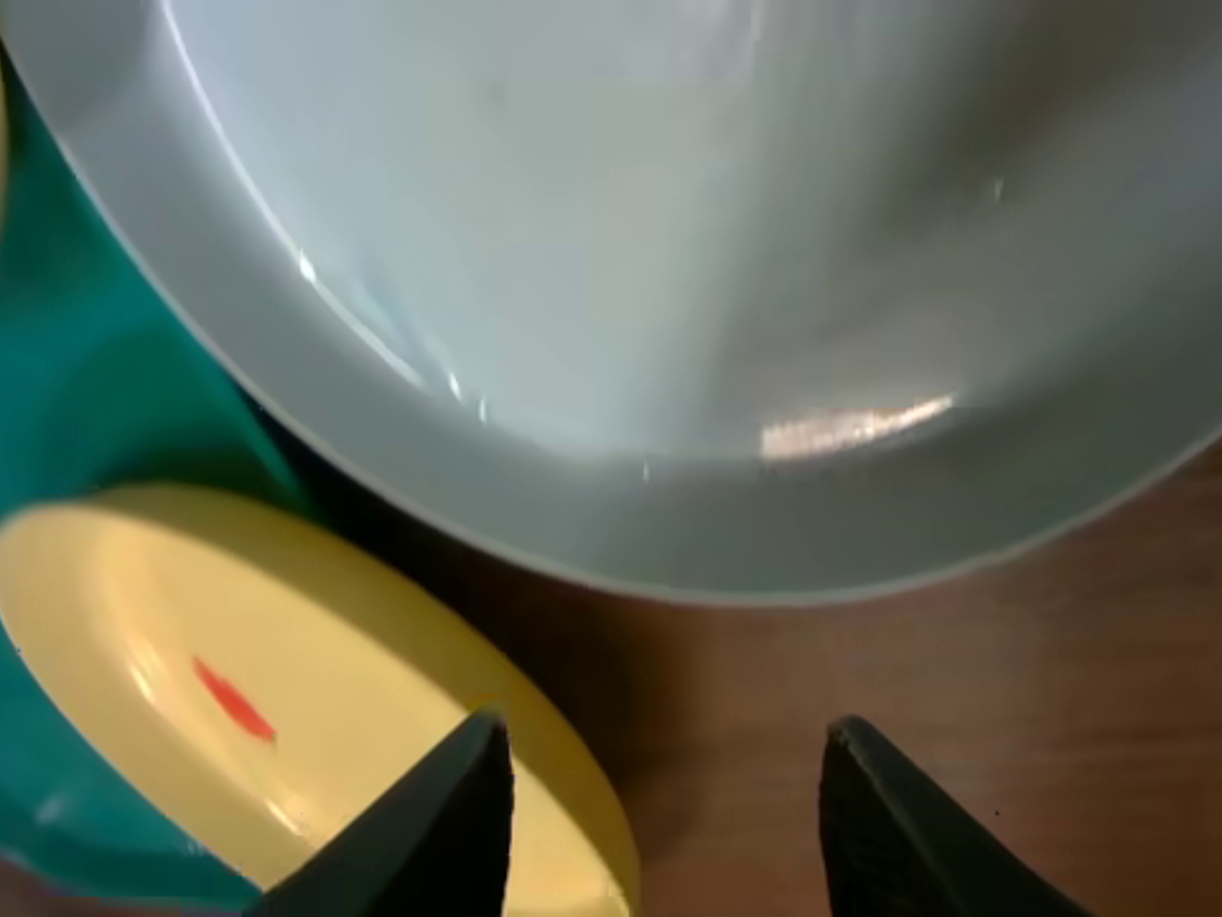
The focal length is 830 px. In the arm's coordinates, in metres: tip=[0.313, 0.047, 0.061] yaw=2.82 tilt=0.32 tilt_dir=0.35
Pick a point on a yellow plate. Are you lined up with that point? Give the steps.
Yellow plate: at (258, 671)
Where the gripper would land: (757, 442)
Offset right in the image ~ -0.131 m
Offset up in the image ~ -0.098 m
Image right, in the arm's axes = (cos(yaw), sin(yaw)) = (cos(2.82), sin(2.82)) = (-0.949, 0.316)
Image up, in the arm's axes = (-sin(yaw), cos(yaw)) = (-0.316, -0.949)
Move = offset right * image right + offset up * image up = -0.131 * (-0.949, 0.316) + (-0.098) * (-0.316, -0.949) = (0.155, 0.052) m
New position = tip + move = (0.313, 0.047) + (0.155, 0.052) = (0.468, 0.099) m
Length of the move = sqrt(0.155**2 + 0.052**2) = 0.163 m
Lined up (within 0.02 m)? 0.163 >= 0.02, so no
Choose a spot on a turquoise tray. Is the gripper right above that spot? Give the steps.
Turquoise tray: at (62, 398)
Where the gripper would land: (757, 442)
Offset right in the image ~ -0.164 m
Offset up in the image ~ -0.019 m, ignoring height (the point only appears above the landing spot because of the viewpoint)
Image right, in the arm's axes = (cos(yaw), sin(yaw)) = (cos(2.82), sin(2.82)) = (-0.949, 0.316)
Image up, in the arm's axes = (-sin(yaw), cos(yaw)) = (-0.316, -0.949)
Move = offset right * image right + offset up * image up = -0.164 * (-0.949, 0.316) + (-0.019) * (-0.316, -0.949) = (0.162, -0.034) m
New position = tip + move = (0.313, 0.047) + (0.162, -0.034) = (0.475, 0.013) m
Length of the move = sqrt(0.162**2 + (-0.034)**2) = 0.166 m
Lined up (within 0.02 m)? 0.166 >= 0.02, so no
